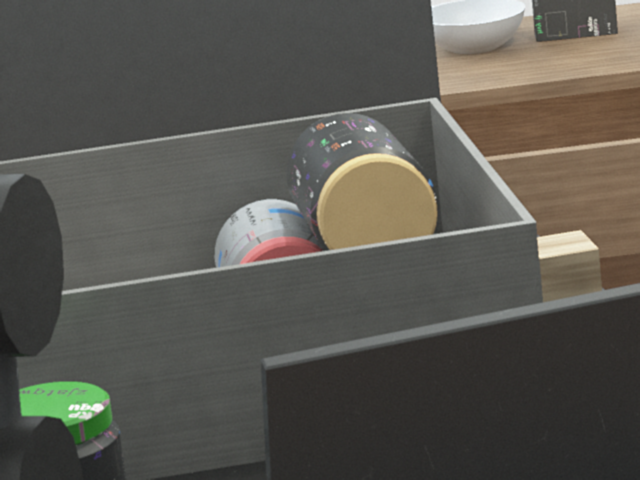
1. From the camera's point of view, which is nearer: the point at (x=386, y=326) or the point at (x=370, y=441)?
point at (x=370, y=441)
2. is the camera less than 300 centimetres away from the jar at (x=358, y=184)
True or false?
true
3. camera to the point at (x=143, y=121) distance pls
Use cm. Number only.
206
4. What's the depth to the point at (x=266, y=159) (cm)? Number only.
179
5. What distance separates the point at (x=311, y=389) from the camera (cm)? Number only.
115
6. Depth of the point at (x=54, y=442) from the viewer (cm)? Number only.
119
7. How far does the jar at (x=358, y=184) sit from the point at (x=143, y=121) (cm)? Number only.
48
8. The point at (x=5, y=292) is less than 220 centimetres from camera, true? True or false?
true
